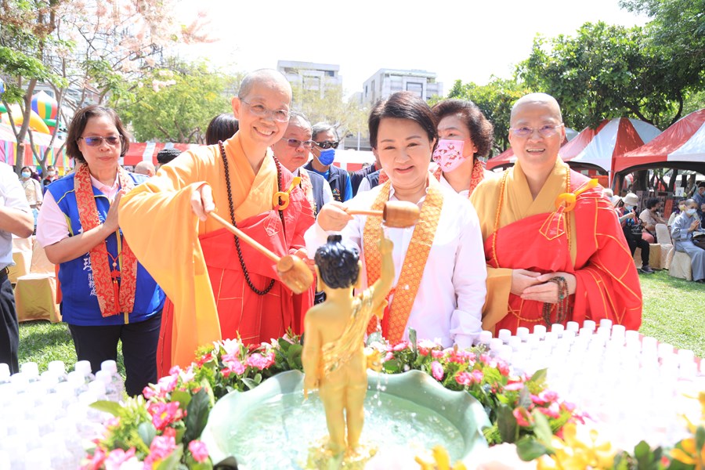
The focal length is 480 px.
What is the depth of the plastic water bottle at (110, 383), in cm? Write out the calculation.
Edges: (103, 362), (119, 401)
True size ~ 14.6 cm
Apparent size = sqrt((119 - 103)**2 + (401 - 362)**2) = 42 px
Distance from the camera = focal length * true size / apparent size = 480 * 14.6 / 42 = 166.9 cm
